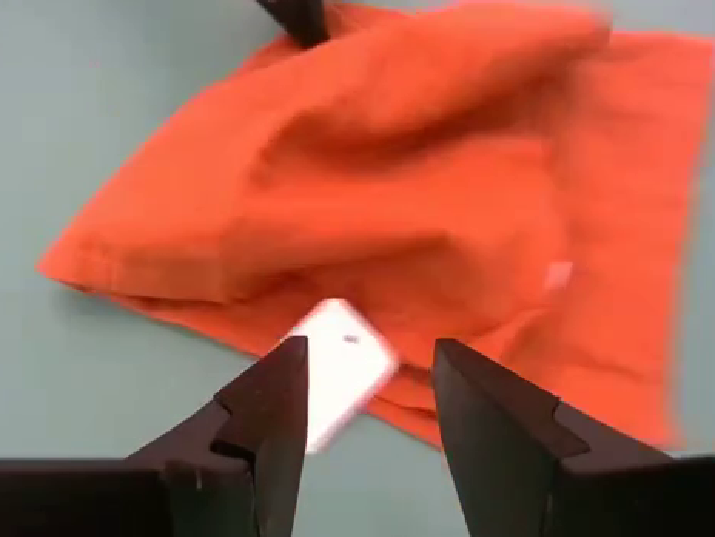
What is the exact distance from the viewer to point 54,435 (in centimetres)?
20.7

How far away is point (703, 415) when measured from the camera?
17.9cm

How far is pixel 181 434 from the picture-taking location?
63 millimetres

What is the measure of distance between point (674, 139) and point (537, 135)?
61 mm

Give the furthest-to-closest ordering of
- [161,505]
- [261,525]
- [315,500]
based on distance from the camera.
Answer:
[315,500], [261,525], [161,505]

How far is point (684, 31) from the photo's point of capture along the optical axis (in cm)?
27.6

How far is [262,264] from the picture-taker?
0.21 meters

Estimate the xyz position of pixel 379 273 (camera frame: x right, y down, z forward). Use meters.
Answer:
(0.009, 0.002, 0.216)

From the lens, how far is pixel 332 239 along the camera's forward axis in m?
0.20

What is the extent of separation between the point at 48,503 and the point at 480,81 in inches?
9.04

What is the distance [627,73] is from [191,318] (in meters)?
0.25

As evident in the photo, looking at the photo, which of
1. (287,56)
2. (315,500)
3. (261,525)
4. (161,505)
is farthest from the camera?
(287,56)

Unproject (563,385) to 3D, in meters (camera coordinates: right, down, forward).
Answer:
(0.079, 0.045, 0.197)

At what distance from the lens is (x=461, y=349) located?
9.8 cm

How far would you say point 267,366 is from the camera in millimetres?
87

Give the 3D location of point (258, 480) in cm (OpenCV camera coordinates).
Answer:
(-1.2, 2.6, 6.0)

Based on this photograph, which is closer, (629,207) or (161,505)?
(161,505)

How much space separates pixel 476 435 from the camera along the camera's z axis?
0.08m

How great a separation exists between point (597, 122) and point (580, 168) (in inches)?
1.18

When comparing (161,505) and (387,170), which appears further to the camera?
(387,170)

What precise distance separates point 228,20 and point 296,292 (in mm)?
221

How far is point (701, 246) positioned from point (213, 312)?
21.1 centimetres

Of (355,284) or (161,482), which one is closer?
(161,482)
